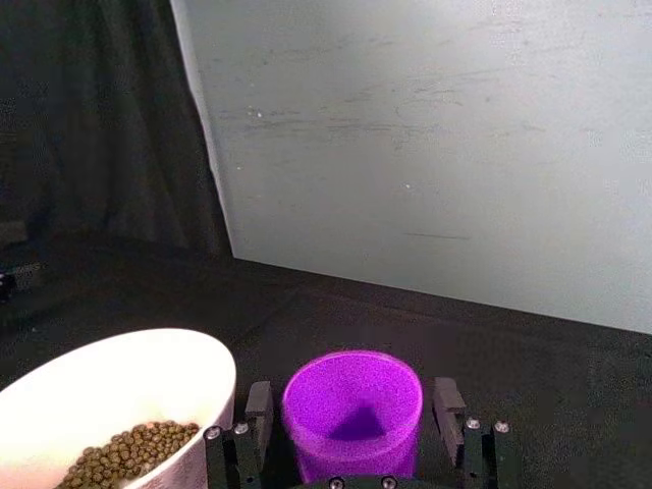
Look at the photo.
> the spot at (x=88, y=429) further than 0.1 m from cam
Yes.
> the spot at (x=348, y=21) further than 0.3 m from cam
Yes.
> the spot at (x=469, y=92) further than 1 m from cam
No.
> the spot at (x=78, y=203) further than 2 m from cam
No.
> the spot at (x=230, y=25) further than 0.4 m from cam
Yes.
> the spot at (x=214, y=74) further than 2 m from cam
No.
